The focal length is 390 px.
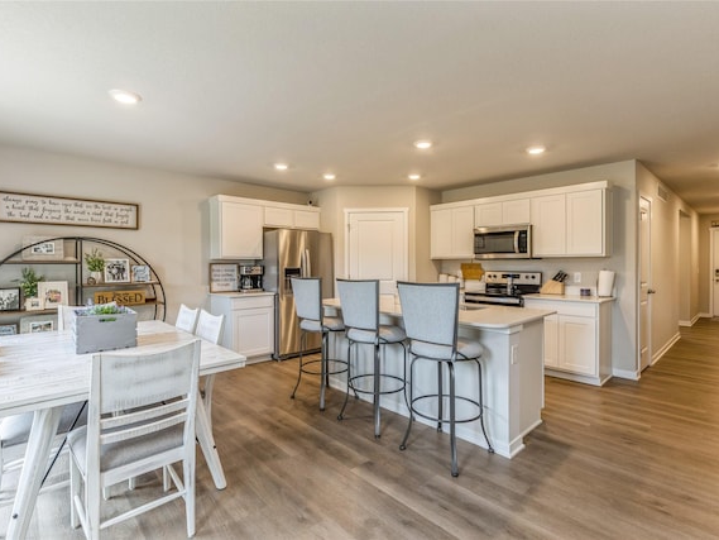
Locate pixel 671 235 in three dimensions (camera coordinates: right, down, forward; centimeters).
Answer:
(450, -49, 564)

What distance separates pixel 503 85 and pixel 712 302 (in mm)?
9002

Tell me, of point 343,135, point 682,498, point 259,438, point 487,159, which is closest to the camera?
point 682,498

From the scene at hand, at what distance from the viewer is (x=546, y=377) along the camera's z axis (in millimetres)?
4276

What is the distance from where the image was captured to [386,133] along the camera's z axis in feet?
10.6

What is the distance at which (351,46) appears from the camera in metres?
1.93

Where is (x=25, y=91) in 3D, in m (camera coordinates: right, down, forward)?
(-2.08, -1.11, 2.42)

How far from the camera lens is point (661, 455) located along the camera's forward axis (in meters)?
2.50

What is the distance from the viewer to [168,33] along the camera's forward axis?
1.82 meters

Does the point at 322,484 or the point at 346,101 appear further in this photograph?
the point at 346,101

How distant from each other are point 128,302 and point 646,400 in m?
5.12

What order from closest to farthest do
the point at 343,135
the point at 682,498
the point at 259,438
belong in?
the point at 682,498 < the point at 259,438 < the point at 343,135

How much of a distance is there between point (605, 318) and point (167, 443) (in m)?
4.12

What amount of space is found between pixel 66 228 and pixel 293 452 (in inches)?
128

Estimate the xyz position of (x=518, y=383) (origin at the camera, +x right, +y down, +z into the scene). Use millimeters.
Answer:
(1062, 758, 2607)

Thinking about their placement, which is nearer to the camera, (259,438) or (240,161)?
(259,438)

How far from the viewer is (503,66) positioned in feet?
6.96

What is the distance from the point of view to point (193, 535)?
179 cm

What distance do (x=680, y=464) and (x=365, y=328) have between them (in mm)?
2130

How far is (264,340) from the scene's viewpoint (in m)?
4.87

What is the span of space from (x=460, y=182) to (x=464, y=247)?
34.0 inches

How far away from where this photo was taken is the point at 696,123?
2.96 m

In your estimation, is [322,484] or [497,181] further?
[497,181]
